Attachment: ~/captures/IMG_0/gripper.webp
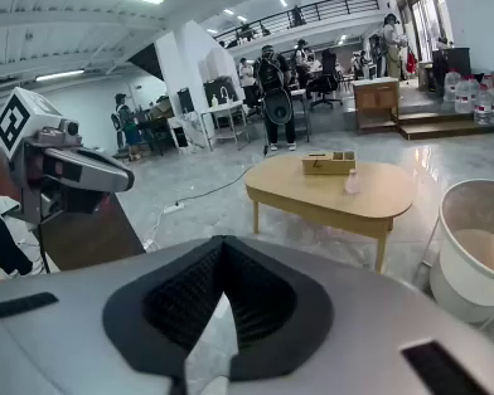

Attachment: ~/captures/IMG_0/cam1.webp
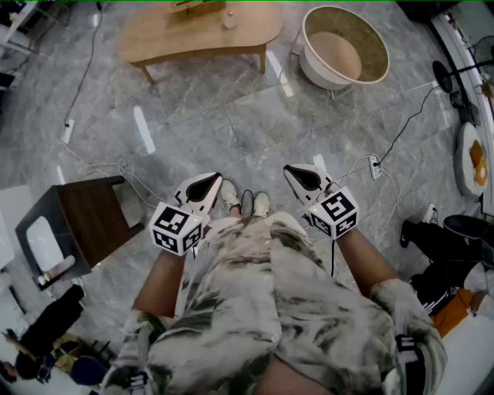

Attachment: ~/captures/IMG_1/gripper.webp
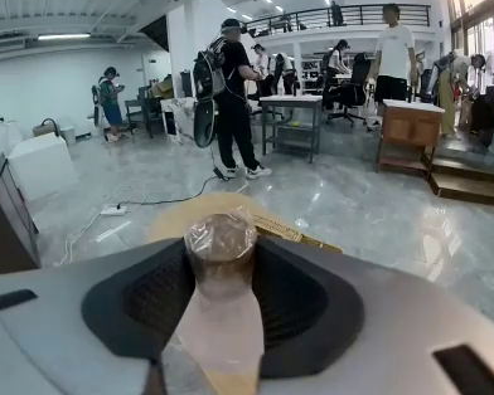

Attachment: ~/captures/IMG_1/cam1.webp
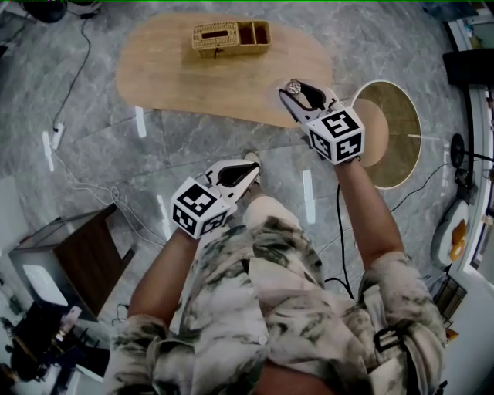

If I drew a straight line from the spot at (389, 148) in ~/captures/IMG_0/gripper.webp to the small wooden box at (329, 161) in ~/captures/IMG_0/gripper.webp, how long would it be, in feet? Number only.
5.9
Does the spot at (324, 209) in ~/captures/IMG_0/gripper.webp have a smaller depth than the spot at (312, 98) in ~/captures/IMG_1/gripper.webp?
yes
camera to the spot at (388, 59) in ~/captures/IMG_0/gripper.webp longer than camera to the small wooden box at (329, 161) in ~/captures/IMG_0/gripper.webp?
yes
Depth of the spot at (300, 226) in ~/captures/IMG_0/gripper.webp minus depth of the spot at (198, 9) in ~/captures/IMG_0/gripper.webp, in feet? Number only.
-2.9
